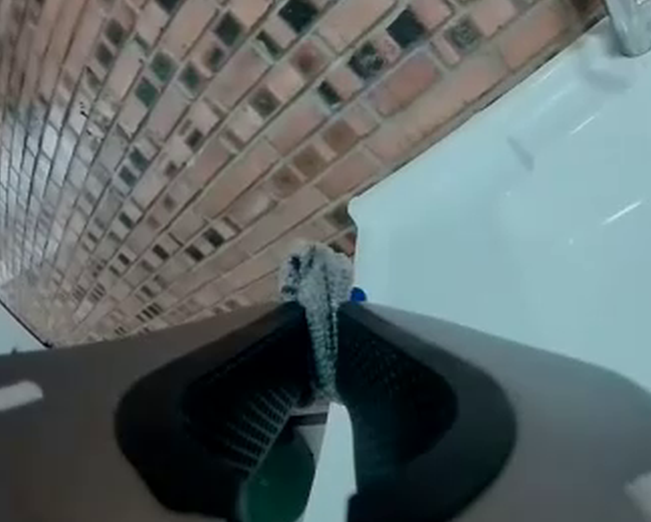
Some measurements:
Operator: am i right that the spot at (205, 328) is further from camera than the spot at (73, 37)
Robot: nope
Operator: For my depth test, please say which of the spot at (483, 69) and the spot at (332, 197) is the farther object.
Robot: The spot at (332, 197) is the farther one.
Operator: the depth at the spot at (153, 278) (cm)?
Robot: Estimated at 85.7 centimeters.
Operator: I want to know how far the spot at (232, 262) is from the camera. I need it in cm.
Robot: 71.8 centimeters, roughly.
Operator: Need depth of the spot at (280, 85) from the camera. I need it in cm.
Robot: Roughly 40.0 centimeters from the viewpoint.
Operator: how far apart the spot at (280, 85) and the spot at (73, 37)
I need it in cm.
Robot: Looks like 46.1 centimeters.
